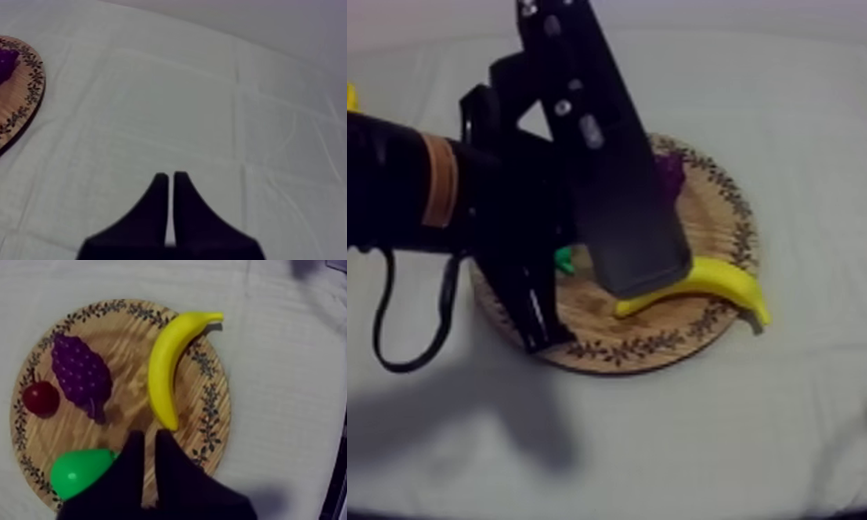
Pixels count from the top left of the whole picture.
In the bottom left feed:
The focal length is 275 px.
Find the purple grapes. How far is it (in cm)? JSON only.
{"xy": [82, 374], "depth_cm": 34.0}
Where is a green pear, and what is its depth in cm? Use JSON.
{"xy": [82, 470], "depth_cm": 30.9}
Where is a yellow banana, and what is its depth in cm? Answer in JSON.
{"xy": [166, 367], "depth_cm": 33.3}
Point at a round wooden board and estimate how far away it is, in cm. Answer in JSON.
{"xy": [213, 423], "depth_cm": 32.9}
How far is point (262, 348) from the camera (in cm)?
33.7
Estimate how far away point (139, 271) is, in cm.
42.4
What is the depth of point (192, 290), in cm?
38.7
